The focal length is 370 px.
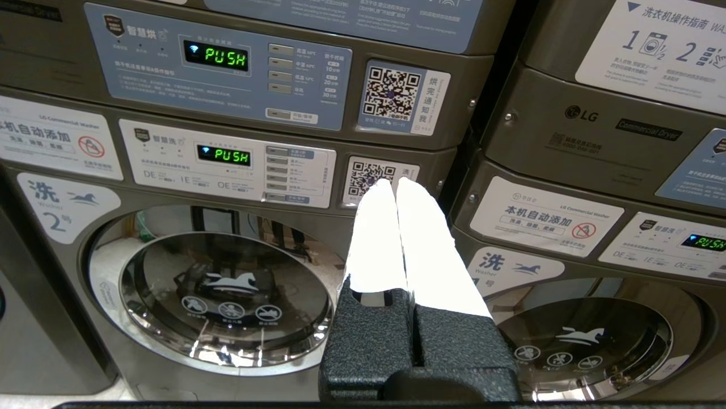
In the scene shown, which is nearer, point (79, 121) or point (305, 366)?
point (79, 121)

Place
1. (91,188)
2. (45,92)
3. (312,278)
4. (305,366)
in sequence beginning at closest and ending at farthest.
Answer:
(45,92), (91,188), (312,278), (305,366)

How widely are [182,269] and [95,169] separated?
23.8cm

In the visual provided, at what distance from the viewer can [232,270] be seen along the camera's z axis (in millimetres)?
686

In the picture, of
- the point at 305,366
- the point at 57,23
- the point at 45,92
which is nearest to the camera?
the point at 57,23

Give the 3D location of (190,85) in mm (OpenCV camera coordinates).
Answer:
(-205, -142, 431)

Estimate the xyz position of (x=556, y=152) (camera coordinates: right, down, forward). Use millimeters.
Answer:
(248, -70, 476)

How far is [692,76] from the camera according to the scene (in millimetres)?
402

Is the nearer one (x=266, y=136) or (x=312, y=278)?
(x=266, y=136)

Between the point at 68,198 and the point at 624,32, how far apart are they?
761mm

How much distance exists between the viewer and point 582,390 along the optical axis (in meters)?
0.927

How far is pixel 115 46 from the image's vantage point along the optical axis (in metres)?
0.405

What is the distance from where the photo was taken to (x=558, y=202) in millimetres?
528

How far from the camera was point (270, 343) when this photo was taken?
83.7 centimetres

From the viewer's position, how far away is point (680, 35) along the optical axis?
1.237 ft

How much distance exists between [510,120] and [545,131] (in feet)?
0.146

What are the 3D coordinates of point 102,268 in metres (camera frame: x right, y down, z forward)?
(-0.481, 0.115, 0.673)

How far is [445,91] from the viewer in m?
0.447

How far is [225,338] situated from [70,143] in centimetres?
50.2

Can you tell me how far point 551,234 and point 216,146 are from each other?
506mm

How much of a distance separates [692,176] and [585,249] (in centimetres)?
16.9

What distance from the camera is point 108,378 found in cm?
105.7

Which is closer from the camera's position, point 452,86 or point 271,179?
point 452,86
